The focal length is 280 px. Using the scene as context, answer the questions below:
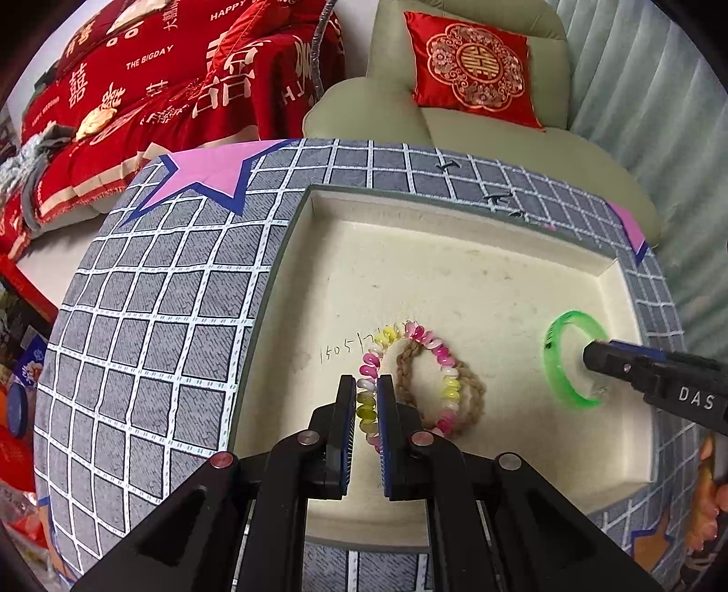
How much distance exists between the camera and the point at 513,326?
180 mm

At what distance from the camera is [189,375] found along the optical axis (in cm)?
15.0

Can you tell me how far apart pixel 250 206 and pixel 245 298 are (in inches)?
3.75

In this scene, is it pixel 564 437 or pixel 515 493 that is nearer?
pixel 515 493

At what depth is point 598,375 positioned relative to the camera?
0.166 m

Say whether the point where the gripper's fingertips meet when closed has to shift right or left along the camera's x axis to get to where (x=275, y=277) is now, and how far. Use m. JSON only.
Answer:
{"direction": "left", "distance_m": 0.052}

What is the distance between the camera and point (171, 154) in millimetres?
269

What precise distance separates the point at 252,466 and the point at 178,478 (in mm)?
116

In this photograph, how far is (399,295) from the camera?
0.605 ft

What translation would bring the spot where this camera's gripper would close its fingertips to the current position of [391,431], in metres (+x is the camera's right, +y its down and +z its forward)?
(0.007, 0.001, -0.051)

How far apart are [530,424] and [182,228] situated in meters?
0.314

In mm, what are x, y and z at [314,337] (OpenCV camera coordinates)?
(-32, 16, 167)

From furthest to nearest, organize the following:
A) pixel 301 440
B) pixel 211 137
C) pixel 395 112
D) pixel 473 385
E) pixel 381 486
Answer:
1. pixel 211 137
2. pixel 395 112
3. pixel 473 385
4. pixel 381 486
5. pixel 301 440

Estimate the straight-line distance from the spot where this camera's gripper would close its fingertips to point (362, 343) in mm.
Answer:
40

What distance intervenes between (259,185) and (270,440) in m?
0.220

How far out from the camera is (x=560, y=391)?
0.154m

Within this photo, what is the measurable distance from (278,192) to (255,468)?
0.749 ft

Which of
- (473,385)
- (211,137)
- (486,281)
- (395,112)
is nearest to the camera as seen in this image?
(473,385)

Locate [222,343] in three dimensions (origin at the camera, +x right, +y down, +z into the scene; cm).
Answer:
(-9.3, 2.0, 16.3)

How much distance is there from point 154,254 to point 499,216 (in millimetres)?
290

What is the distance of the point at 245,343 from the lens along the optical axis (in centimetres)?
16.4

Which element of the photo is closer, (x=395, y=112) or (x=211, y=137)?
(x=395, y=112)

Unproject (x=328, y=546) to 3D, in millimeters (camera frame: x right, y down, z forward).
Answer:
(-17, 104, 92)

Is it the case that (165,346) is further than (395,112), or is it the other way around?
(395,112)

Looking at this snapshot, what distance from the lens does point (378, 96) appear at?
0.490 meters

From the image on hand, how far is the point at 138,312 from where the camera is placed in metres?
0.166

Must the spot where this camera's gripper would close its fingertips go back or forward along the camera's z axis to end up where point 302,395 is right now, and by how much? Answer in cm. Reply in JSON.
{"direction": "forward", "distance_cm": 2.0}
